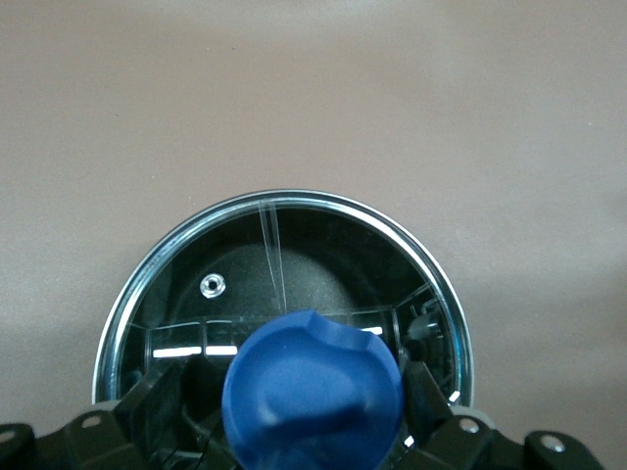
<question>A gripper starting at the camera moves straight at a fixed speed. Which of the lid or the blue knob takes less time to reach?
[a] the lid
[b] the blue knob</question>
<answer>b</answer>
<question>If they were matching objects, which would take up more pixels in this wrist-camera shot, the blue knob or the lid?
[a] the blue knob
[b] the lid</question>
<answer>a</answer>
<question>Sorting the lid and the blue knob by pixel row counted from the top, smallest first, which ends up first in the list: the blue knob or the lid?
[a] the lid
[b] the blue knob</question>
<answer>a</answer>
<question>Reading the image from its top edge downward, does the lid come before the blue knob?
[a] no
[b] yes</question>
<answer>b</answer>
